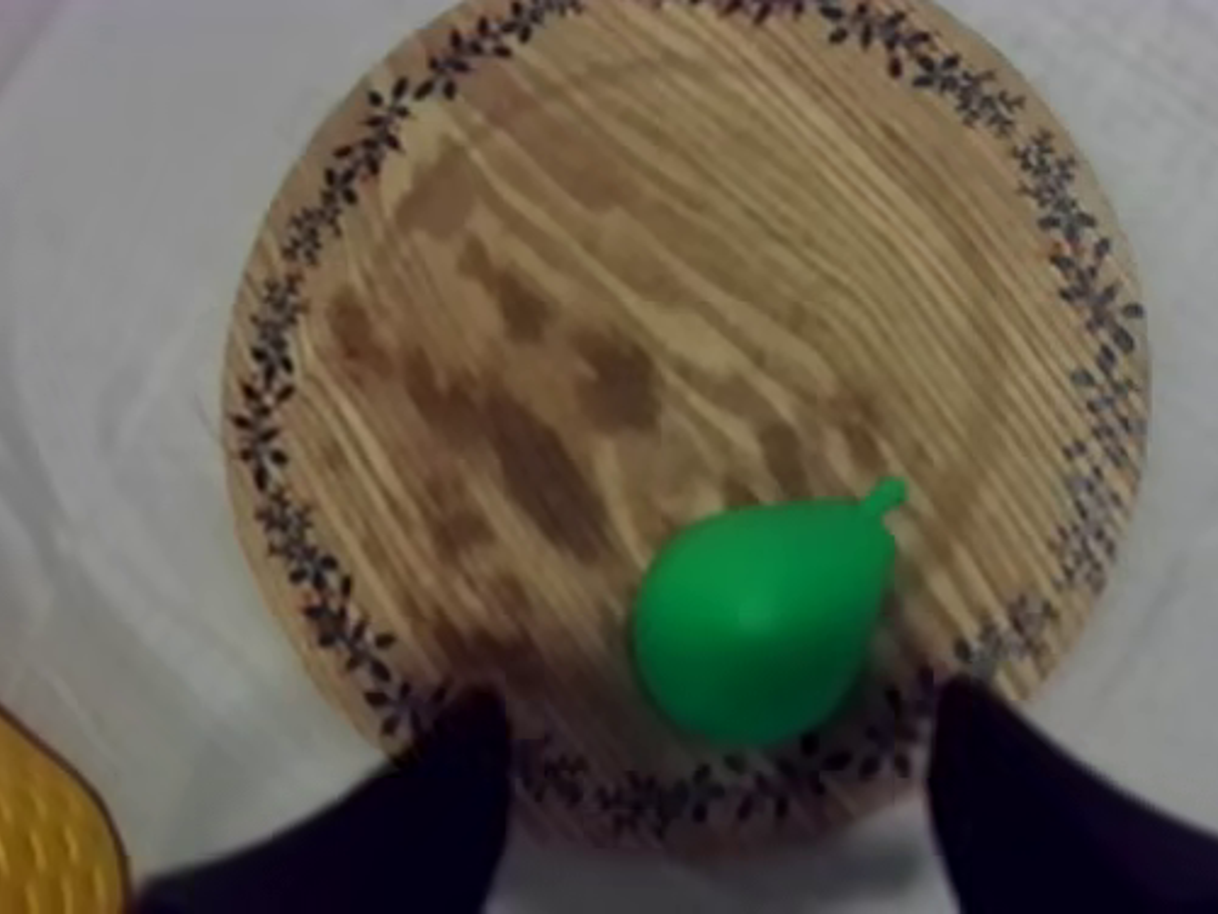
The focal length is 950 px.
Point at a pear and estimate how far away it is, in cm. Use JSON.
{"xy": [759, 621], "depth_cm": 25.9}
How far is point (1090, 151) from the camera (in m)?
0.306
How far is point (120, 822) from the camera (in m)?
0.335
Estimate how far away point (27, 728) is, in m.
0.344
